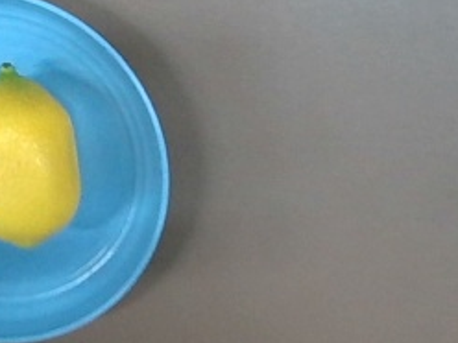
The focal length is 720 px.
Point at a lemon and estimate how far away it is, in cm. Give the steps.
Position in the image: (15, 157)
Edge pixels: (18, 74), (18, 246)
Apparent size = 246 − 74 = 172 px
True size ≈ 8.6 cm
Distance = focal length × true size ÷ apparent size = 720 × 8.6 ÷ 172 = 36.0 cm
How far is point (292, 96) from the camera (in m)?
0.389
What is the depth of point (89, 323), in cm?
43.6
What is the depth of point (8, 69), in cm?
36.3
